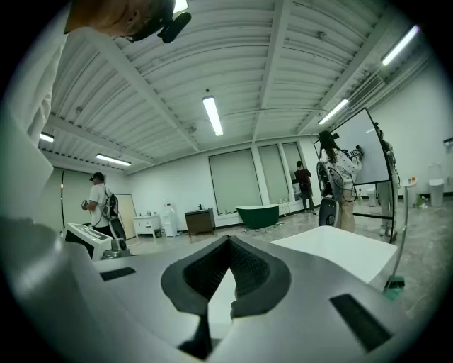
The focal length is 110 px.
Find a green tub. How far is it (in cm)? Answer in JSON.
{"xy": [258, 215], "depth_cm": 319.5}
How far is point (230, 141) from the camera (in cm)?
427.3
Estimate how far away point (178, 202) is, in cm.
429.5
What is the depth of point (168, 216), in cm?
393.6
